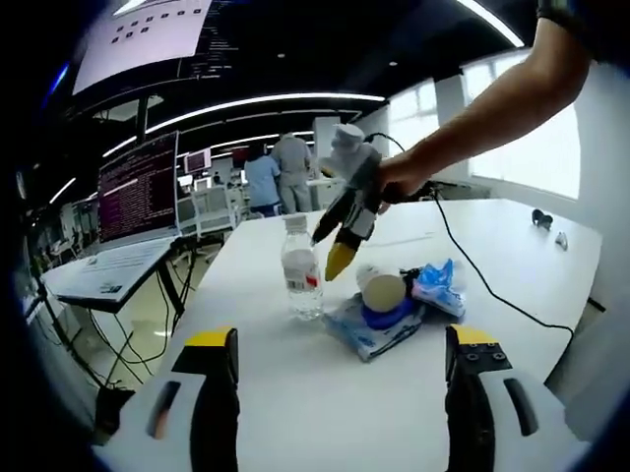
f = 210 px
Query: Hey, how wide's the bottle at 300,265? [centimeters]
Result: 5.2 cm
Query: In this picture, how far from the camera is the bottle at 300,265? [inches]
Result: 12.0 in
